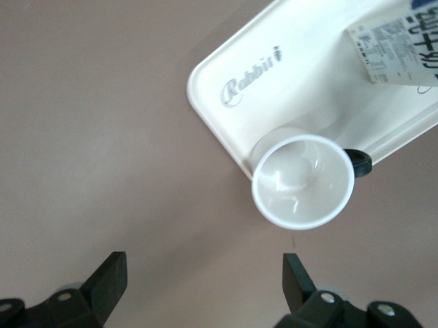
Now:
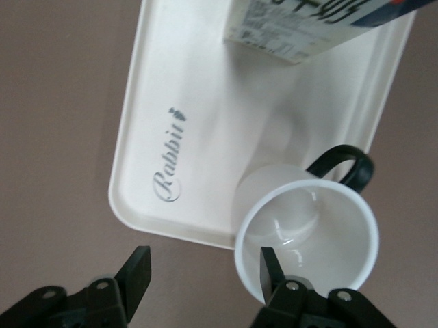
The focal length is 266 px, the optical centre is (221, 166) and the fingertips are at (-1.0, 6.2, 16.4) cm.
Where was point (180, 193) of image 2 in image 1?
[236, 105]
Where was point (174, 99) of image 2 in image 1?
[284, 41]
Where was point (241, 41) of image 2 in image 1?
[355, 40]
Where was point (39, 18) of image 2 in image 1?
out of view
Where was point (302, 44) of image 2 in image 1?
[392, 70]
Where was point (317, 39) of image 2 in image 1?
[404, 73]
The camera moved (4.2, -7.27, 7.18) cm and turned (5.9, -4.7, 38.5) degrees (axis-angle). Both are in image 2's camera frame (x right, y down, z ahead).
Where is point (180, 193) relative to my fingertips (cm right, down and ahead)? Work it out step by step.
Match in image 1: (236, 105)
Lens distortion: small
Corrected for the turn = (236, 105) rotated by (-5.9, 4.7, -38.5) degrees = (224, 128)
Shift in y = 128 - 193 = -65 px
Pixels from centre = 128 - 166 = -38 px
Depth = (focal length * move down - pixels from centre * move ahead) / shift = (266 * (-7.27) - (-38) * 7.18) / (-65) = (-1933.82 - (-272.84)) / (-65) = -1660.98 / (-65) = 25.6 cm
Right of the camera = (x - centre x) * depth / focal length = (180 - 221) * 25.6 / 266 = -3.9 cm
Down from the camera = (y - centre y) * depth / focal length = (193 - 166) * 25.6 / 266 = 2.6 cm
Offset = (right, down, depth) - fingertips = (-3.9, 2.6, 25.6) - (-1.0, 6.2, 16.4) = (-2.9, -3.6, 9.2) cm
Is that point where the fingertips would close? no
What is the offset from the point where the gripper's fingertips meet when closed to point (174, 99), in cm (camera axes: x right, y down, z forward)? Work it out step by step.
Match in image 1: (284, 41)
Lens distortion: small
Corrected for the turn = (284, 41) rotated by (-5.9, 4.7, -38.5) degrees = (222, 52)
Shift in x = 222 - 174 = 48 px
Pixels from centre = 222 - 221 = 1 px
Depth = (focal length * move right - pixels from centre * move ahead) / shift = (266 * 4.2 - 1 * 7.18) / 48 = (1117.2 - 7.18) / 48 = 1110.02 / 48 = 23.1 cm
Right of the camera = (x - centre x) * depth / focal length = (174 - 221) * 23.1 / 266 = -4.1 cm
Down from the camera = (y - centre y) * depth / focal length = (99 - 166) * 23.1 / 266 = -5.8 cm
Offset = (right, down, depth) - fingertips = (-4.1, -5.8, 23.1) - (-1.0, 6.2, 16.4) = (-3.1, -12.0, 6.7) cm
Is that point where the fingertips would close? no
